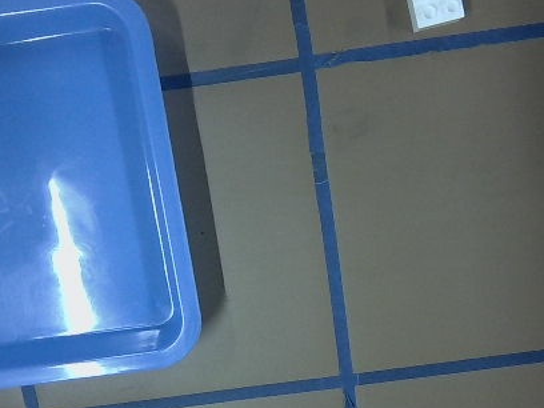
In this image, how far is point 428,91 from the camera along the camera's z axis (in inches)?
17.16

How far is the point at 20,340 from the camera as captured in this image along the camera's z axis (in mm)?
478

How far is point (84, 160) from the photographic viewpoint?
17.98 inches

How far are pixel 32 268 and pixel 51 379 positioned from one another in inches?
3.25

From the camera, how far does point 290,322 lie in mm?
466

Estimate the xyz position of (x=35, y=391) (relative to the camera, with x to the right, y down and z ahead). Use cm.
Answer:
(-18.3, 14.5, 48.6)

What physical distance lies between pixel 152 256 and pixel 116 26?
16.4cm

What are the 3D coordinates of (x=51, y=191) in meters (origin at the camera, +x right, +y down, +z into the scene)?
(-0.160, -0.009, 0.461)

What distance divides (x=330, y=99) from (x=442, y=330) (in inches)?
7.61

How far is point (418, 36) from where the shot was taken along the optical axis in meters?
0.431

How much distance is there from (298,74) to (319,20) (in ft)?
0.129

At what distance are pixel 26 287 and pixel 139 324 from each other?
0.289ft

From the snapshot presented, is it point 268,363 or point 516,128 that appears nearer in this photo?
point 516,128

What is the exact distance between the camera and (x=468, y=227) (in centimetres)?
44.8

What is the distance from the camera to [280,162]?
1.474 feet

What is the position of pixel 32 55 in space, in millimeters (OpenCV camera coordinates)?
(-166, -104, 448)

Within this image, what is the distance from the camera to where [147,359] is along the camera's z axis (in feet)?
1.459

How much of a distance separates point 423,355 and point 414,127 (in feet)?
0.571

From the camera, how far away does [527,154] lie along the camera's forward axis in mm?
437

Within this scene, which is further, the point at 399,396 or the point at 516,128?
the point at 399,396
